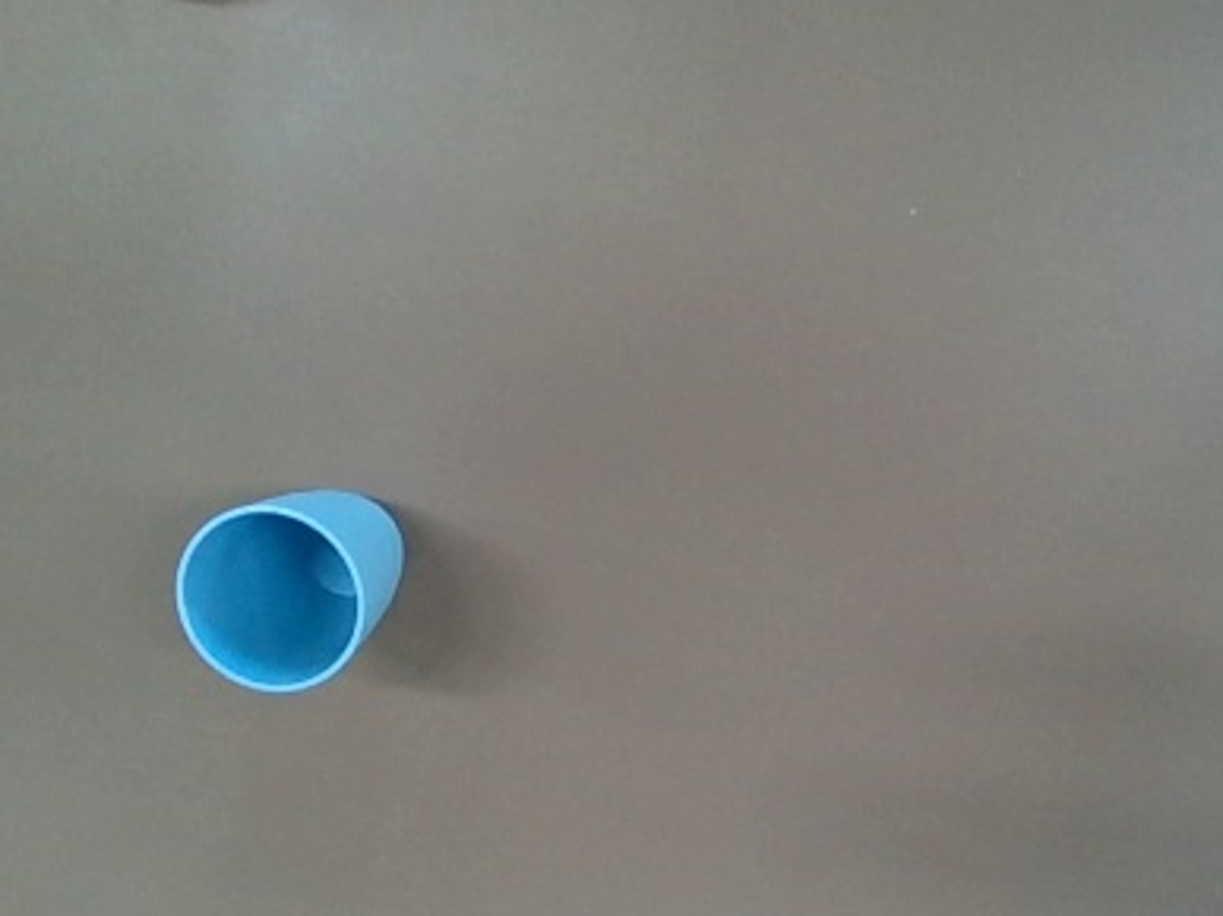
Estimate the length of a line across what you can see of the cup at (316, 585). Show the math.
Actual span ≈ 10.0 cm
Edge pixels: (180, 620), (401, 565)
Span in the image = √((401 - 180)² + (620 - 565)²) = 228 px
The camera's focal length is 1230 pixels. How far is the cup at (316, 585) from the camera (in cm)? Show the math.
Depth = focal length × actual span / span in the image = 1230 × 10.0 / 228 = 53.9 cm
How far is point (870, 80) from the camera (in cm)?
54.1
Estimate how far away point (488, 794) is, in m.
0.63
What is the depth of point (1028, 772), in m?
0.61
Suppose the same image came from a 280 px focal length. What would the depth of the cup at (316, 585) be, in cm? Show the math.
Depth = focal length × actual span / span in the image = 280 × 10.0 / 228 = 12.3 cm
